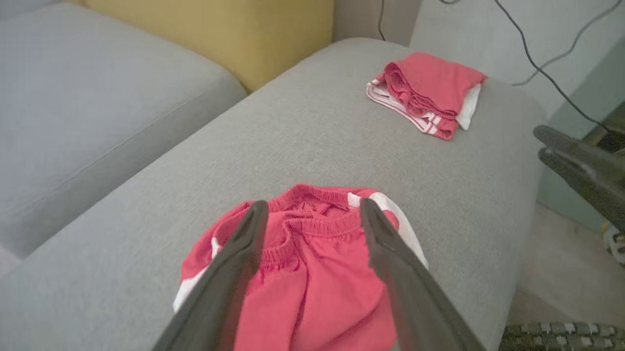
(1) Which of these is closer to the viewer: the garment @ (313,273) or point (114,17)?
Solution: Should be the garment @ (313,273).
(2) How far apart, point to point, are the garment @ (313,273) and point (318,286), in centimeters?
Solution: Straight line: 1.2cm.
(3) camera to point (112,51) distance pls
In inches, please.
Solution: 23.6in.
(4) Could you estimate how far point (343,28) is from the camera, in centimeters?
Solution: Approximately 69.9cm.
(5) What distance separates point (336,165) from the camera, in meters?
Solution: 0.333m from the camera.
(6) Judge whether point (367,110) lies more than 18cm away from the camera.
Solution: Yes
